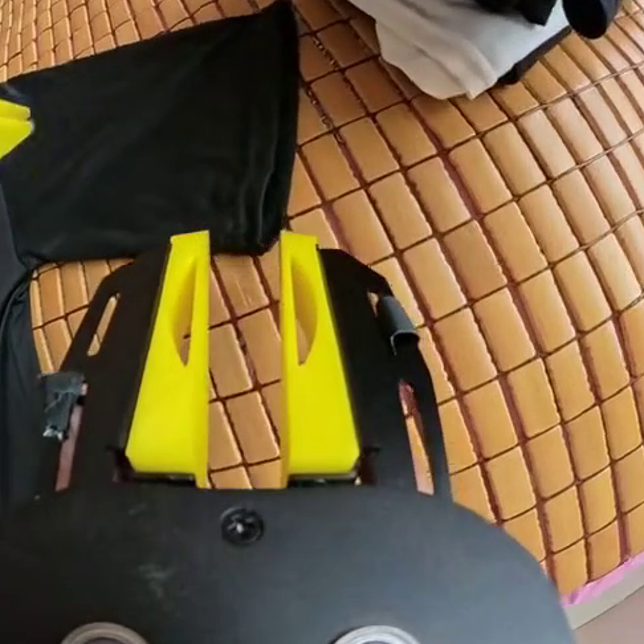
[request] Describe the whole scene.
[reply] A black gripper with two yellow jaws points over a curved-looking surface covered in tan rectangular tiles, like a bamboo mat. A piece of black fabric lies just beyond the jaws, and a bundle of white and black fabric sits at the top right. A strip of pink shows at the lower right edge.
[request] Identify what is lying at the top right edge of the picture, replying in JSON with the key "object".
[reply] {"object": "bundle of white and black fabric"}
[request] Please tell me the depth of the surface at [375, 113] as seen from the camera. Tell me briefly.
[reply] That's 20.3 cm.
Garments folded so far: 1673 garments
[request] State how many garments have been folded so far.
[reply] So far, 1673 garments have been folded.
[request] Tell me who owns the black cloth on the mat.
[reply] Can't tell from the photo.
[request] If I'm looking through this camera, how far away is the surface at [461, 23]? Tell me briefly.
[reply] It's 15.0 cm away.
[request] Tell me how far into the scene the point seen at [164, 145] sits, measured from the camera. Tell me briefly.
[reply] 22.0 cm.
